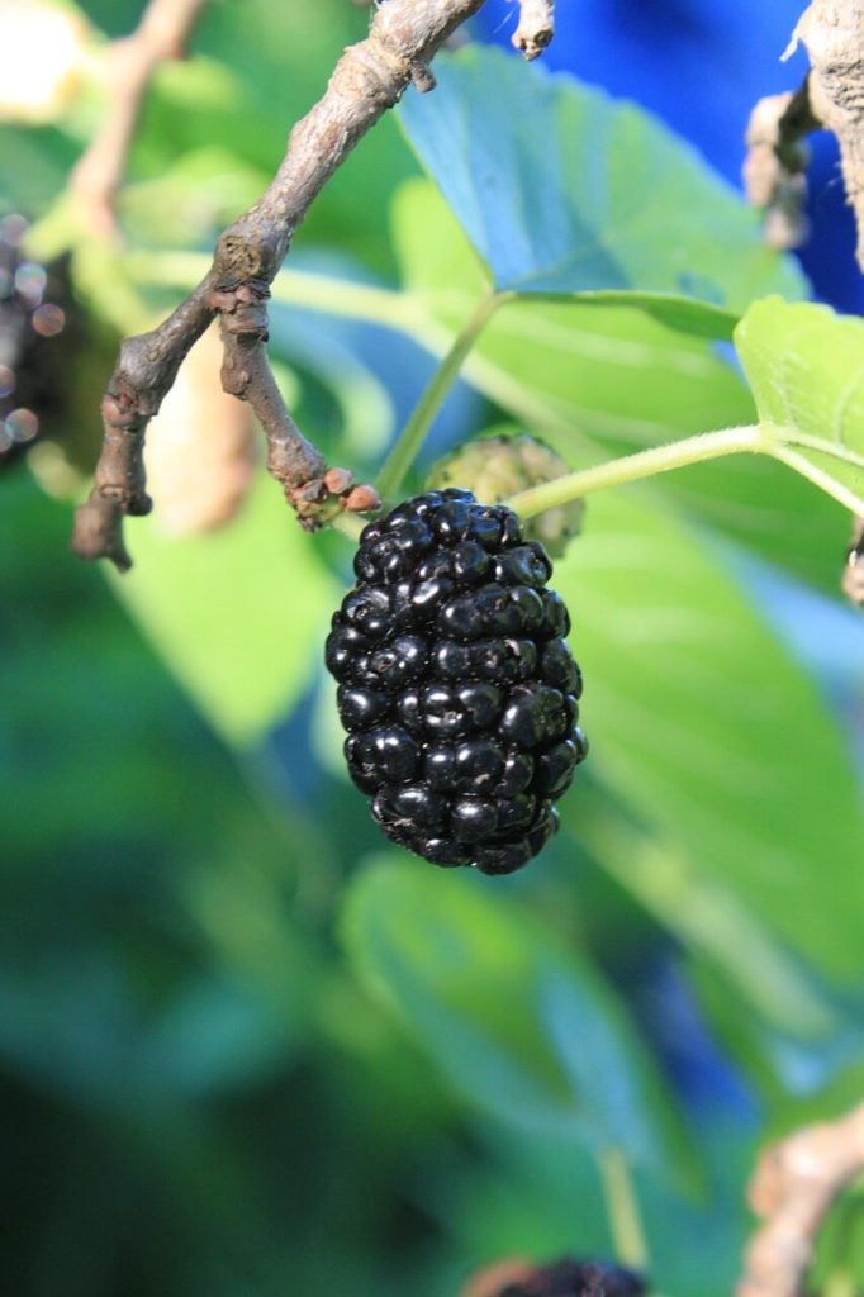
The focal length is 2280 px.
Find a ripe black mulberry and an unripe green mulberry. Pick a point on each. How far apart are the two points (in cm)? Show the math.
Ripe black mulberry: pixel (457, 683), depth ≈ 14.1 cm
Unripe green mulberry: pixel (511, 476), depth ≈ 15.9 cm
Gap across the image ≈ 1.5 cm
Depth gap = 15.9 - 14.1 = 1.8 cm
Distance = √(gap across the image² + depth gap²) = √(1.5² + 1.8²) = 2.3 cm
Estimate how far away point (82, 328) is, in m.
0.21
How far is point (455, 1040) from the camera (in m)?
0.23
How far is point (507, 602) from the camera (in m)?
0.14
